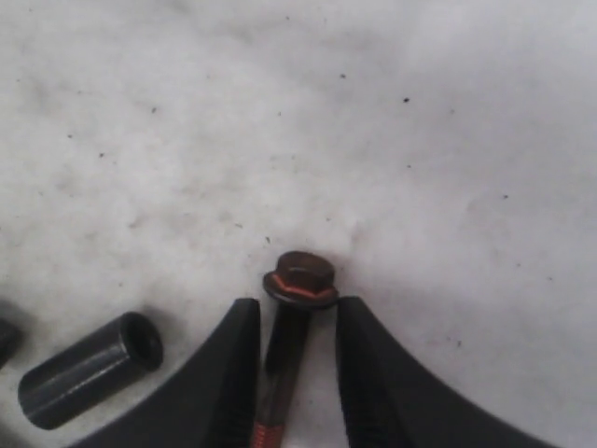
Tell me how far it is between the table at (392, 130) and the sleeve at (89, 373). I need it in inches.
4.1in

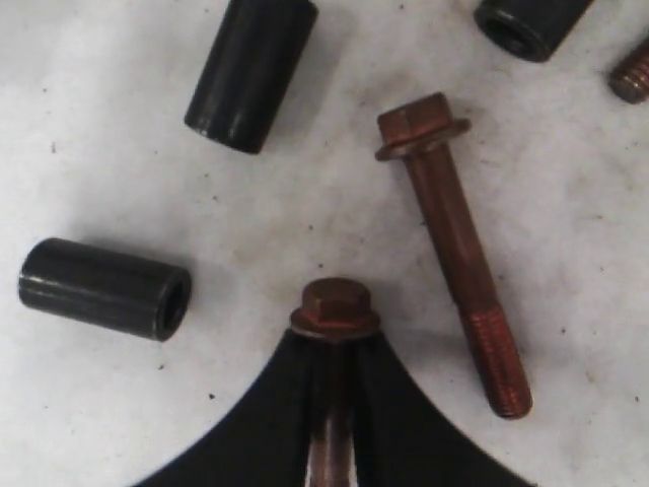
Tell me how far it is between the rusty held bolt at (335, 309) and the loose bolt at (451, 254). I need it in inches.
1.1in

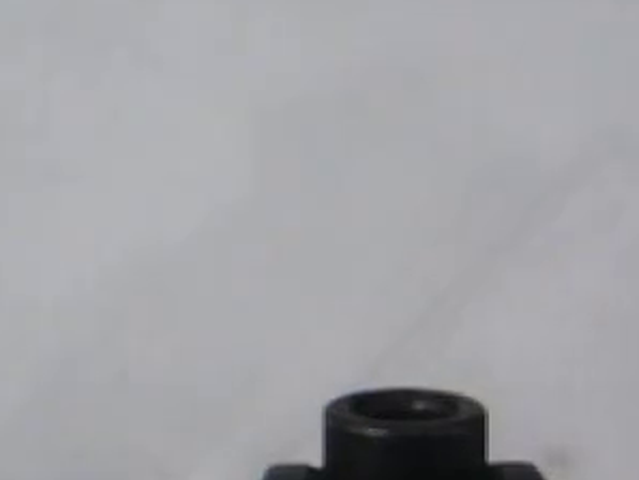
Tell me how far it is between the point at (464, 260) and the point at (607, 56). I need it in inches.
3.7in

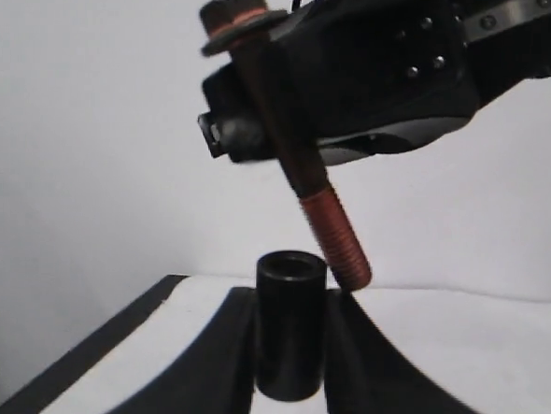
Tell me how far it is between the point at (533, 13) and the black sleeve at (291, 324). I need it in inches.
4.7in

